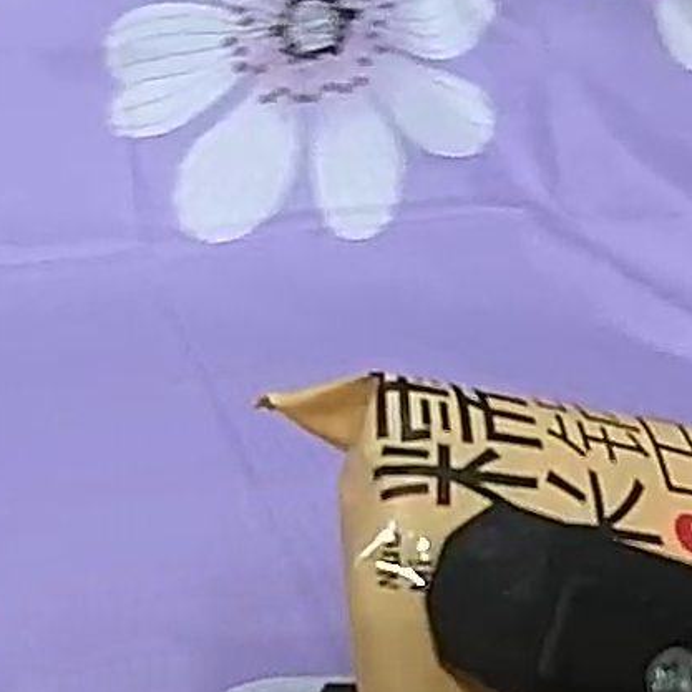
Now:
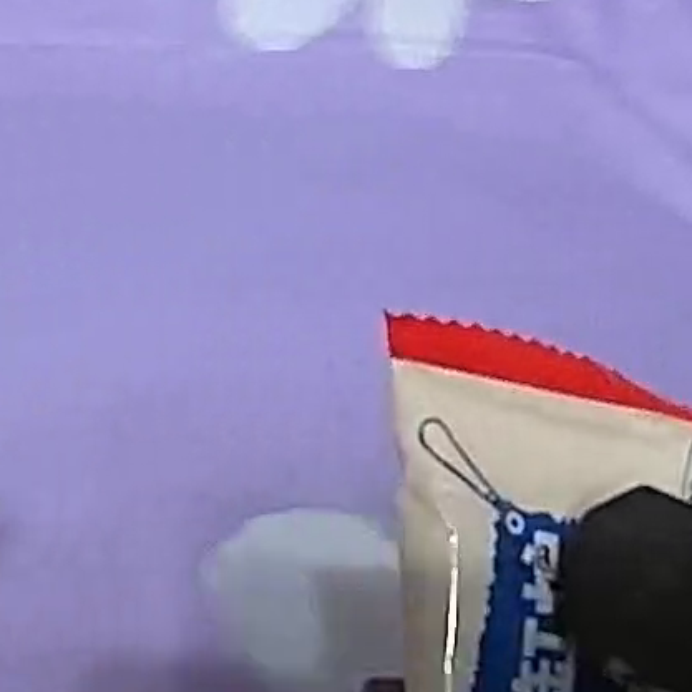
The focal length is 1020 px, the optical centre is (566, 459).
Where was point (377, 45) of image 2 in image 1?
[322, 221]
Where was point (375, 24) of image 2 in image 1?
[318, 201]
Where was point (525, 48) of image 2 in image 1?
[468, 202]
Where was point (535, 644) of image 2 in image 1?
moved
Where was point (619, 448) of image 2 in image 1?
moved
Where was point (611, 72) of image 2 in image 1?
[556, 211]
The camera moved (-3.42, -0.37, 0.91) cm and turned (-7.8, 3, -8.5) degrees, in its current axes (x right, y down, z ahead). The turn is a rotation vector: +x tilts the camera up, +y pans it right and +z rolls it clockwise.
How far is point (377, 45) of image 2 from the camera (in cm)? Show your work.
Match in image 1: (322, 221)
Lens distortion: too large to triangulate
Estimated depth ≈ 48.5 cm
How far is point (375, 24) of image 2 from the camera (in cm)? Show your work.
Match in image 1: (318, 201)
Lens distortion: too large to triangulate
Estimated depth ≈ 48.5 cm
